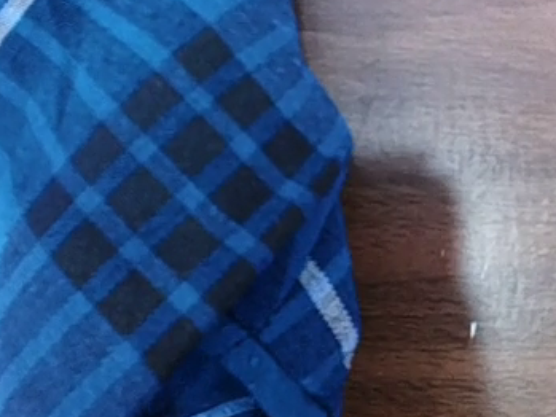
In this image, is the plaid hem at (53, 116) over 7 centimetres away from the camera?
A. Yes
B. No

A

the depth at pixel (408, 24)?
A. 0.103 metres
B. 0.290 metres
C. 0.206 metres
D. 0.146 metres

A

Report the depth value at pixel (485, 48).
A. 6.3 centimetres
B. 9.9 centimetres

B

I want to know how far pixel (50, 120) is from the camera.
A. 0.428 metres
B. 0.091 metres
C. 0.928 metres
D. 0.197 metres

B

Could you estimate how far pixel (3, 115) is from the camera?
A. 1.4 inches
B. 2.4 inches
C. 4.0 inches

C

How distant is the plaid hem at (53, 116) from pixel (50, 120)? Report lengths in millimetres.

1 millimetre

